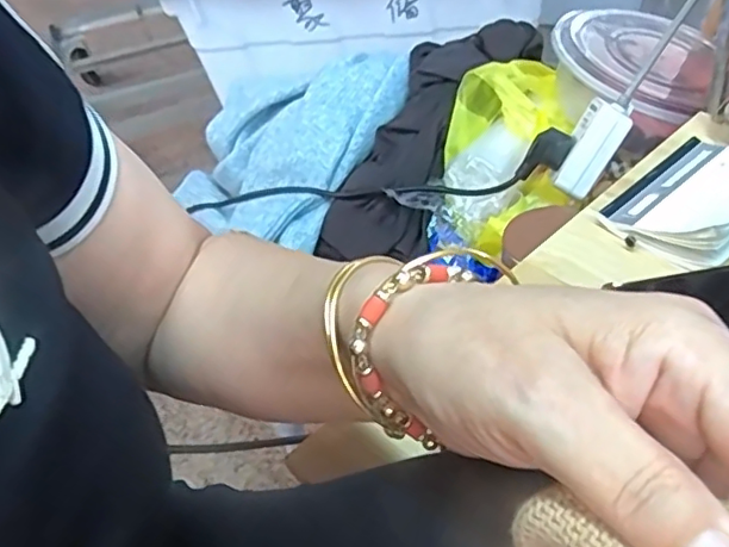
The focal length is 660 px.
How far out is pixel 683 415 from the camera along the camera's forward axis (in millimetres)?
136

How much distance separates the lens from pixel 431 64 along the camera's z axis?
0.81 meters

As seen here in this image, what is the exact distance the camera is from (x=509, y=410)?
14.1 centimetres

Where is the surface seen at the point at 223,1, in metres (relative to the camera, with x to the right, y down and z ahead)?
(-0.226, -0.454, 1.228)

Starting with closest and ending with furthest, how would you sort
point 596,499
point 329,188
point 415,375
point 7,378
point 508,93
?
point 596,499 < point 415,375 < point 7,378 < point 508,93 < point 329,188

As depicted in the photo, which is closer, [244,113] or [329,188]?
[329,188]

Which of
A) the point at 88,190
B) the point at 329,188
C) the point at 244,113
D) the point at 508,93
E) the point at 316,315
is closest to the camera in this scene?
the point at 316,315

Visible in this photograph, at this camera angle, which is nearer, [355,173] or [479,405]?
[479,405]

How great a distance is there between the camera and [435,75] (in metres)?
0.78

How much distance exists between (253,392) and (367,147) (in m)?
0.52

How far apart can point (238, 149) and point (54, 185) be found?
598mm

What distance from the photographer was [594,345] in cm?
14.4

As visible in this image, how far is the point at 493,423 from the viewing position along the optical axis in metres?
0.14

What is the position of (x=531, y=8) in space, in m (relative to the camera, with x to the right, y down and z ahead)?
(0.293, -0.452, 1.149)

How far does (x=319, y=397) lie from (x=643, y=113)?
1.718 feet

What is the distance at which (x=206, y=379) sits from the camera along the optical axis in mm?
313

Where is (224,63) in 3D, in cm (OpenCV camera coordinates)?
(-24.3, -37.8, 131.9)

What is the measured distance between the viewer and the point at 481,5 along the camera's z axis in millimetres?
1155

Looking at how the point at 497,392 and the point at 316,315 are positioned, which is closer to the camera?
the point at 497,392

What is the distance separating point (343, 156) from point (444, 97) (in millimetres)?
131

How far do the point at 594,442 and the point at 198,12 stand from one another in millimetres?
1236

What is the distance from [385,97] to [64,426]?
64.0cm

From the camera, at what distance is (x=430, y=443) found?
0.22 metres
